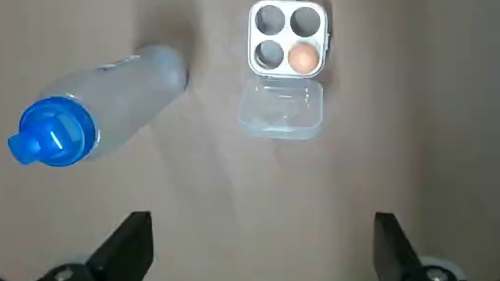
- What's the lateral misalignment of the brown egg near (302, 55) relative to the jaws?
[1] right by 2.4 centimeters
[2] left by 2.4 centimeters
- 1
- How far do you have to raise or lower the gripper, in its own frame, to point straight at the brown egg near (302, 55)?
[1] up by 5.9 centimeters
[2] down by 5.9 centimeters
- 1
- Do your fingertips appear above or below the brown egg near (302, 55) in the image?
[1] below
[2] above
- 1
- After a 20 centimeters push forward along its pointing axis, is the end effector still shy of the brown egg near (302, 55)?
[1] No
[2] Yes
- 2
